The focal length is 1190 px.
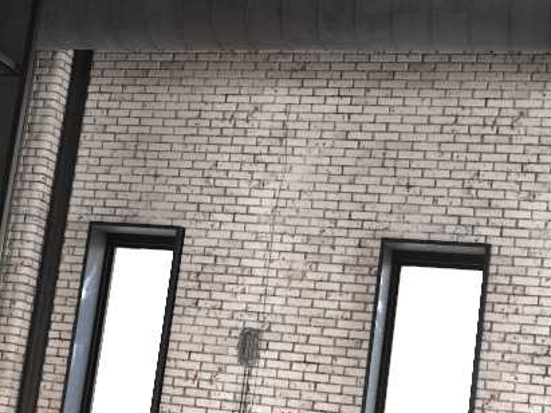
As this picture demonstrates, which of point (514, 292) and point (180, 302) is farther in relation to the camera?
point (180, 302)

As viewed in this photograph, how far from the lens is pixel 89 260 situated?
9499 millimetres

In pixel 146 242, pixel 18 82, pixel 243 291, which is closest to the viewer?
pixel 18 82

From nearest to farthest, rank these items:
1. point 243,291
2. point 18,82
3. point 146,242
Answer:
point 18,82 → point 243,291 → point 146,242

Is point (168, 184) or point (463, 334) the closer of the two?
point (463, 334)

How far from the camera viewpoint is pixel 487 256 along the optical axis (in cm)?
843

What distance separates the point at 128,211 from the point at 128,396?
148 cm

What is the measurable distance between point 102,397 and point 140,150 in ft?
6.61

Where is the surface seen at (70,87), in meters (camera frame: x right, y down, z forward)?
(-1.69, -0.97, 9.88)

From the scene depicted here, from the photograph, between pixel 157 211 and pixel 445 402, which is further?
pixel 157 211

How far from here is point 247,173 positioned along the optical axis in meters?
9.28

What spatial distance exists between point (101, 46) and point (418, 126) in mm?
2405

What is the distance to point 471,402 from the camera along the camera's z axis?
26.9 ft

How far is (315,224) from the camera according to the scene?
8986 millimetres

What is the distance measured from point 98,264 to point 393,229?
97.8 inches

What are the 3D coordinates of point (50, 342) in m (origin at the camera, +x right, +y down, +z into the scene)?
(-1.80, 1.09, 9.46)

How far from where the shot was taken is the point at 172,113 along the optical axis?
963 centimetres

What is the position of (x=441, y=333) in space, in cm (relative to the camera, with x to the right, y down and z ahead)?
(123, 94, 877)

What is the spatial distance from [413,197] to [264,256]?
47.9 inches

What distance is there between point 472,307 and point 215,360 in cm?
197

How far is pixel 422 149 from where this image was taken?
8868mm

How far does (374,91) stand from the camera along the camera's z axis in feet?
29.9

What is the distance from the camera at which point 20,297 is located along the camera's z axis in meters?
9.34
